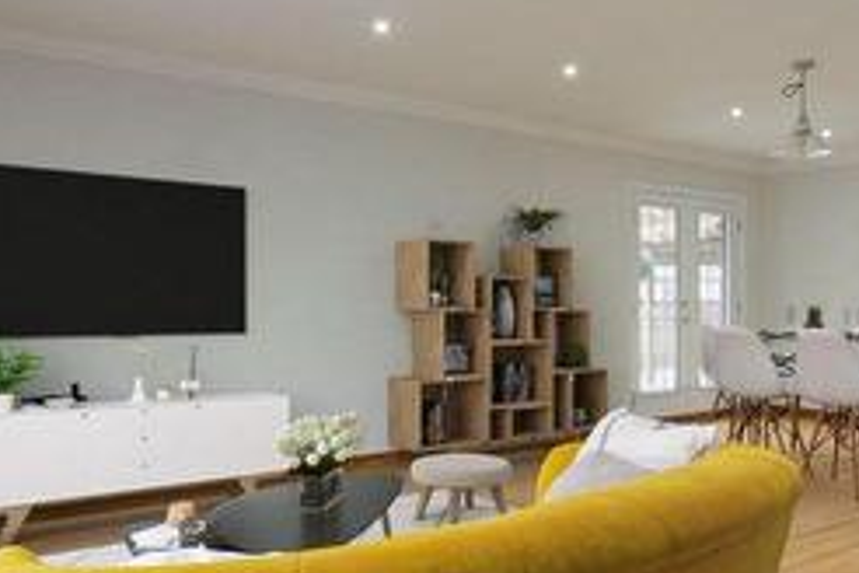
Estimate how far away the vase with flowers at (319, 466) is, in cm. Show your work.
Edge pixels: (319, 414), (319, 508)
True span: about 32.7 cm
Span in pixels = 508 - 414 = 94 px
Focal length: about 780 px
Distance from the camera = focal length * true span / span in pixels = 780 * 32.7 / 94 = 271.3 cm
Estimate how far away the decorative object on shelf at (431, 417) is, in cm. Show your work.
Edge pixels: (432, 388), (431, 448)
True span: about 43.2 cm
Span in pixels = sqrt((432 - 431)^2 + (448 - 388)^2) = 60 px
Distance from the camera = focal length * true span / span in pixels = 780 * 43.2 / 60 = 561.6 cm
